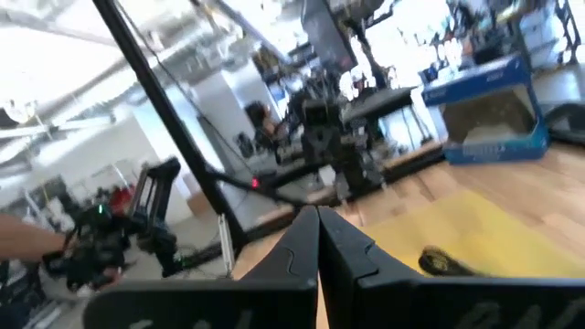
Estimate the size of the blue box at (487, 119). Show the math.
Real span ≈ 19.1 cm
Opposite edges: (471, 69), (501, 161)
Span in the image = √((501 - 471)² + (161 - 69)²) = 97 px
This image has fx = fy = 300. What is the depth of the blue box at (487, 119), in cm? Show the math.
Distance from the camera = focal length × real span / span in the image = 300 × 19.1 / 97 = 59.1 cm
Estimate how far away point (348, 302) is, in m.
0.07
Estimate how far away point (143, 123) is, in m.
4.48
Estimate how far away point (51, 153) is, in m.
4.19
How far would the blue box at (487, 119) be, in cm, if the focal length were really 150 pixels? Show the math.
Distance from the camera = focal length × real span / span in the image = 150 × 19.1 / 97 = 29.5 cm
